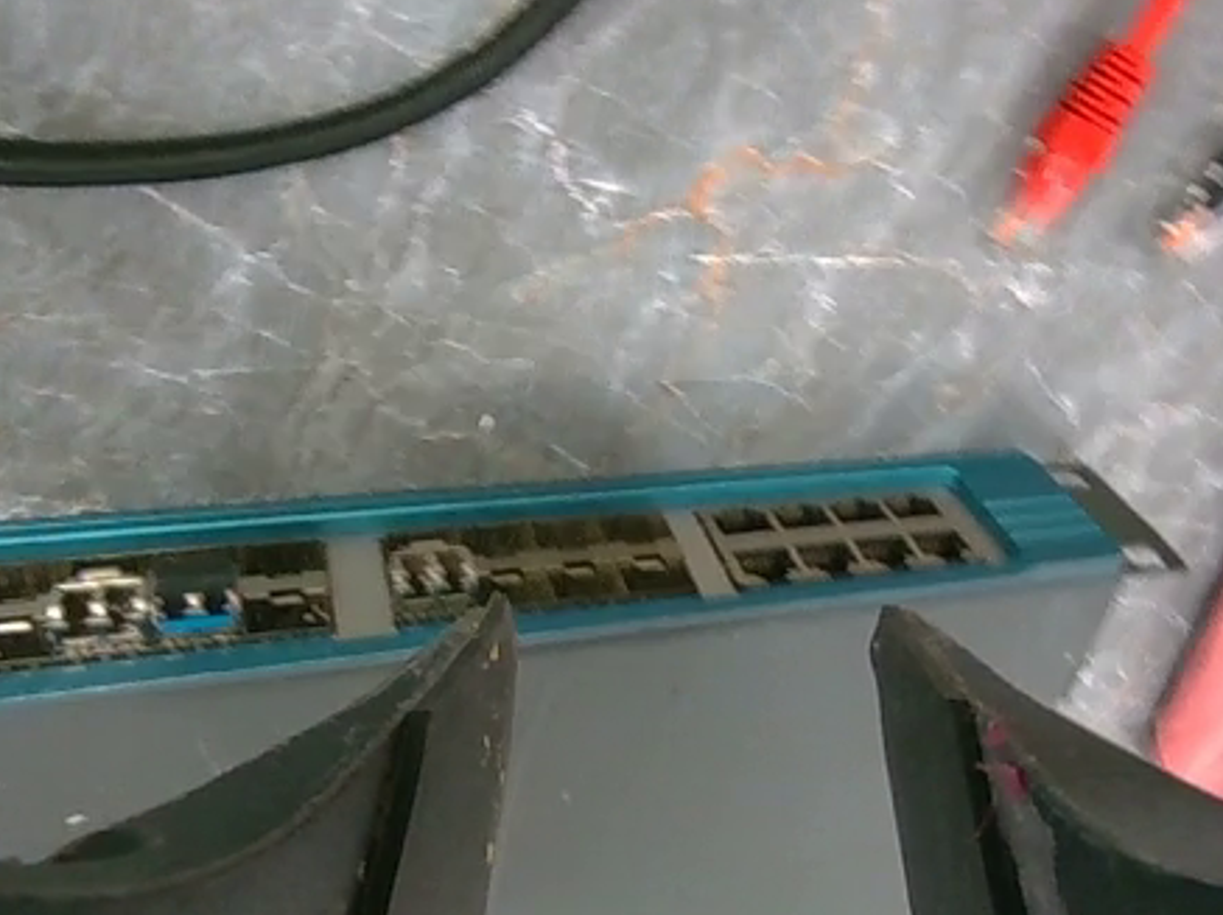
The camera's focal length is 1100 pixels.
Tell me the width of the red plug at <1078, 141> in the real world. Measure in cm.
1.5 centimeters.

